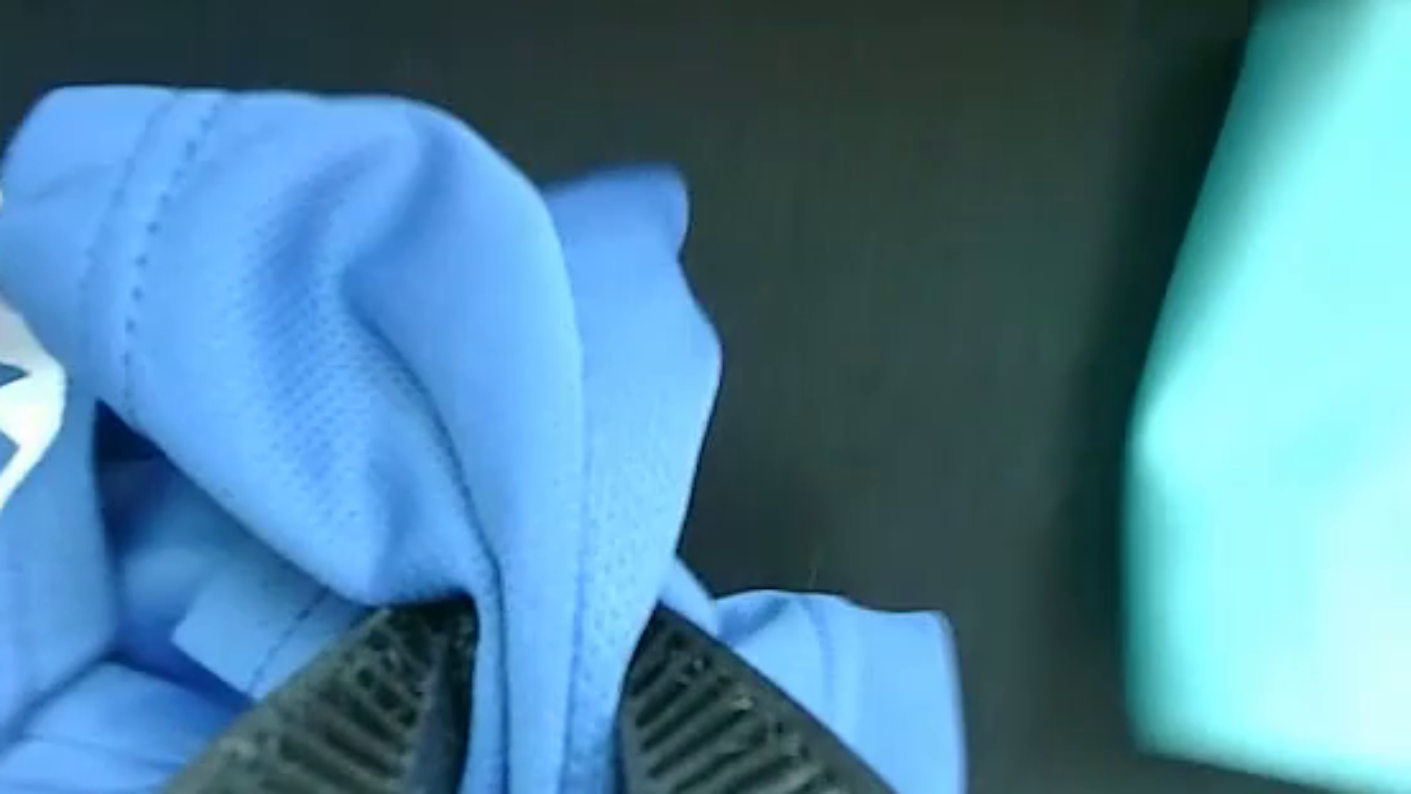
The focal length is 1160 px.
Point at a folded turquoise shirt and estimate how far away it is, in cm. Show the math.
Location: (1284, 435)
Edge pixels: (1265, 8), (1265, 774)
Size in pixels = 774 - 8 = 766 px
Real size: about 13.6 cm
Distance from the camera = focal length * real size / size in pixels = 1160 * 13.6 / 766 = 20.6 cm
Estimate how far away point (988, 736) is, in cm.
21.8
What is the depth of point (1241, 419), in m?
0.20
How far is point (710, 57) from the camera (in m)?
0.22
